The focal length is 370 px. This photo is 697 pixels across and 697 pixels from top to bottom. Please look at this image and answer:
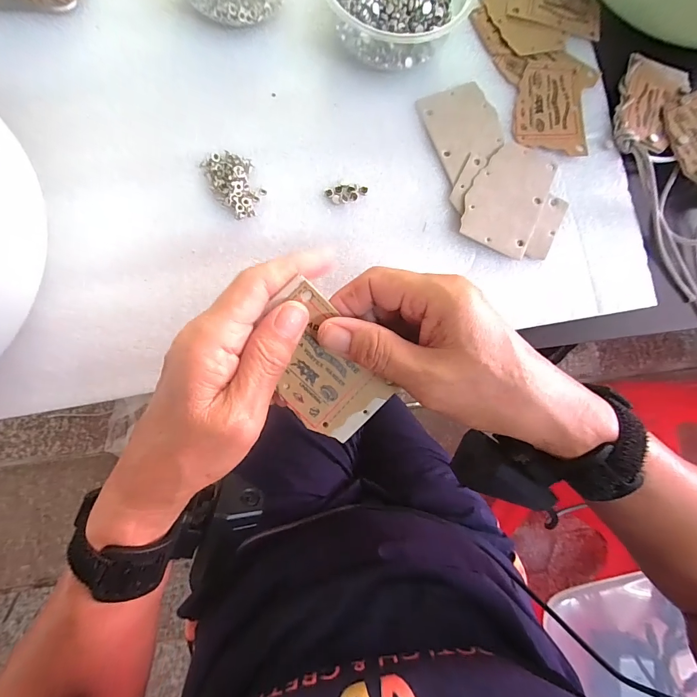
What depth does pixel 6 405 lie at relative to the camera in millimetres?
249

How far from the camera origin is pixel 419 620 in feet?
0.859

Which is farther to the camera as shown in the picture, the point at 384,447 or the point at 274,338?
the point at 384,447

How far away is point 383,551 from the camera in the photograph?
0.322 metres

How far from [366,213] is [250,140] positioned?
104 mm

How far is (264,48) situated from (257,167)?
0.100m

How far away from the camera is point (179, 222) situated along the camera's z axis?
0.889 feet

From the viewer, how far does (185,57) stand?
286mm

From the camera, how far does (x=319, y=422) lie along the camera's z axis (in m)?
0.204

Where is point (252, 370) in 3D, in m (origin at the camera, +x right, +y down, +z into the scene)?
(-0.045, 0.010, 0.175)

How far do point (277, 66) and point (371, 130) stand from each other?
89 millimetres

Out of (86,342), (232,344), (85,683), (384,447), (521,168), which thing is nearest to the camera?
(232,344)

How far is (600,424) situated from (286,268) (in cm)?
17.0

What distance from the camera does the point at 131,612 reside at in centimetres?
21.3

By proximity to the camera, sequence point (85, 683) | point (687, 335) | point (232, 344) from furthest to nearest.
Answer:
point (687, 335) > point (85, 683) > point (232, 344)

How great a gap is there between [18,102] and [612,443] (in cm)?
44.5

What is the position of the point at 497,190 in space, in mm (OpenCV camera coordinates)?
(111, -118, 278)

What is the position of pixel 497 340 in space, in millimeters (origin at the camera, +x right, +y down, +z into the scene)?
(70, -4, 174)

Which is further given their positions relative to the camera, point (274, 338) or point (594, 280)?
point (594, 280)

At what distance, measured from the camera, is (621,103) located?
29.9cm

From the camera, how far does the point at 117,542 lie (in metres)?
0.183

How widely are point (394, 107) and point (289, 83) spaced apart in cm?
8.3
